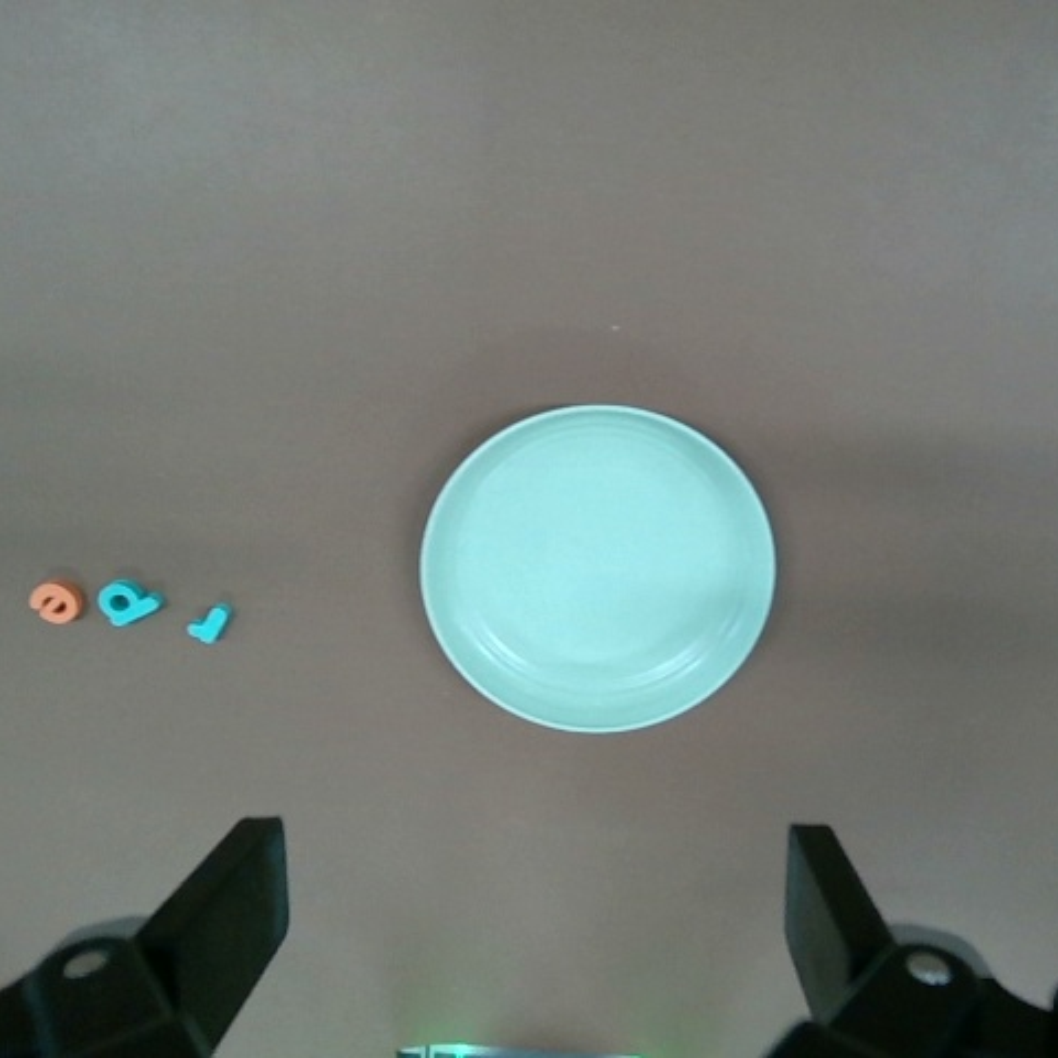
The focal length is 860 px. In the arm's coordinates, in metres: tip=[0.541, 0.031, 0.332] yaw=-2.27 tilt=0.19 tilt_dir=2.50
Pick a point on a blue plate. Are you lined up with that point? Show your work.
Blue plate: at (598, 571)
Going straight down, the gripper lands at: (568, 463)
Error right in the picture: about 0.017 m
Error up in the picture: about -0.065 m
Picture right, in the arm's axes = (cos(yaw), sin(yaw)) = (cos(-2.27), sin(-2.27)) = (-0.644, -0.765)
Picture up, in the arm's axes = (-sin(yaw), cos(yaw)) = (0.765, -0.644)
Move = error right * picture right + error up * picture up = 0.017 * (-0.644, -0.765) + (-0.065) * (0.765, -0.644) = (-0.061, 0.029) m
New position = tip + move = (0.541, 0.031) + (-0.061, 0.029) = (0.480, 0.060) m
Distance to move = sqrt((-0.061)^2 + 0.029^2) = 0.068 m
Lined up (within 0.02 m)? 0.068 >= 0.02, so no
